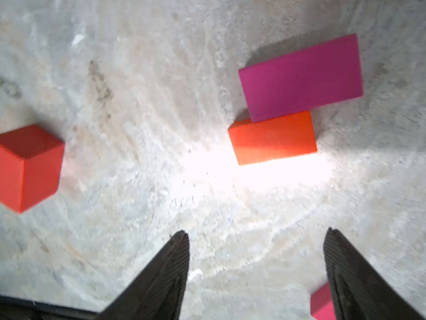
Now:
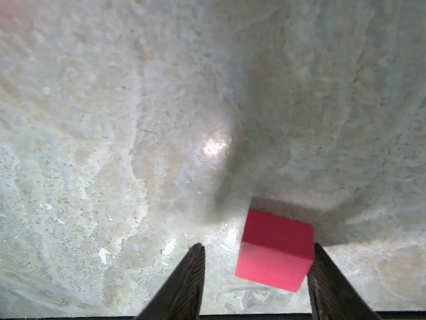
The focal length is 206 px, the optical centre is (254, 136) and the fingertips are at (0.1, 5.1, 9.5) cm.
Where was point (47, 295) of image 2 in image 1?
[94, 287]
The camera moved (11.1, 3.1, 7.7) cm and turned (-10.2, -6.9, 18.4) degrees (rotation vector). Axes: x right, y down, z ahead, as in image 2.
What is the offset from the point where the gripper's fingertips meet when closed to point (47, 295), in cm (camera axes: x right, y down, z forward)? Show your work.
In image 1: (94, 287)
Lens distortion: small
Corrected for the turn = (94, 287) rotated by (10.2, 6.9, -18.4) degrees = (185, 260)
Shift in x = 185 - 47 = 138 px
Pixels from centre = 185 - 254 = -69 px
Depth = (focal length * move right - pixels from centre * move ahead) / shift = (206 * 11.1 - (-69) * 7.7) / 138 = (2286.6 - (-531.3)) / 138 = 2817.9 / 138 = 20.4 cm
Right of the camera ≈ -20.7 cm
Down from the camera ≈ 14.7 cm
Offset = (right, down, depth) - fingertips = (-20.7, 14.7, 20.4) - (0.1, 5.1, 9.5) = (-20.8, 9.6, 10.9) cm
Between the fingers? no
